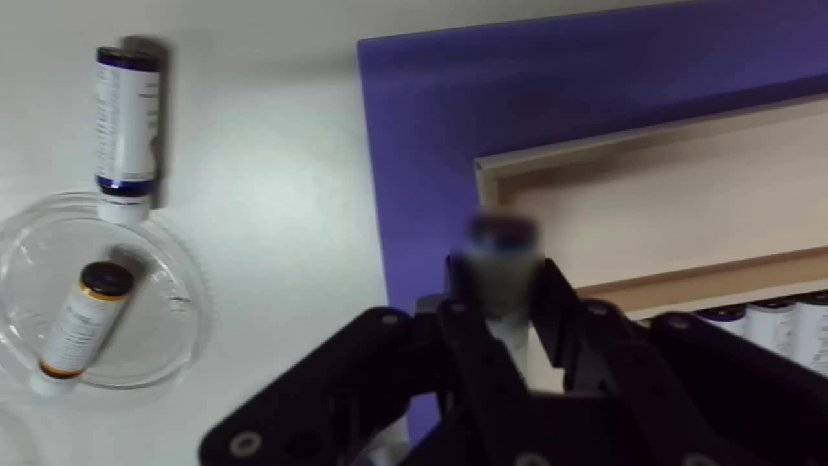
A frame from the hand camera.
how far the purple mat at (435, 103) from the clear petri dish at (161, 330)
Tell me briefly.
From the purple mat at (435, 103) to the clear petri dish at (161, 330) it is 19.8 centimeters.
